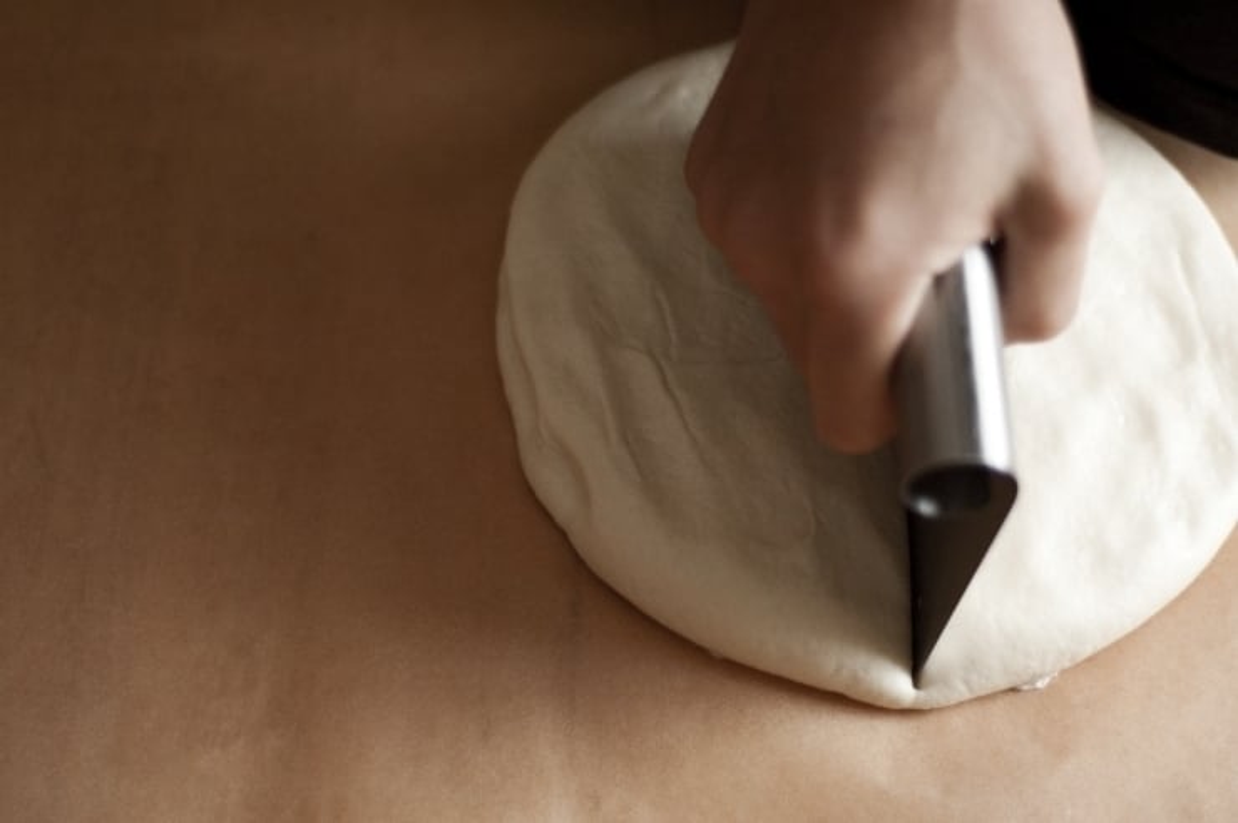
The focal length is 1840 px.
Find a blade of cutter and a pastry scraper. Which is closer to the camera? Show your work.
Blade of cutter: at (952, 554), depth: about 59.2 cm
Pastry scraper: at (951, 440), depth: about 50.8 cm
Depths: 50.8 < 59.2
Closer to the camera: pastry scraper
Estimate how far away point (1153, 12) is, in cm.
74.3
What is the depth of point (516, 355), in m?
0.71
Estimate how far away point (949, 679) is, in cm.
64.4
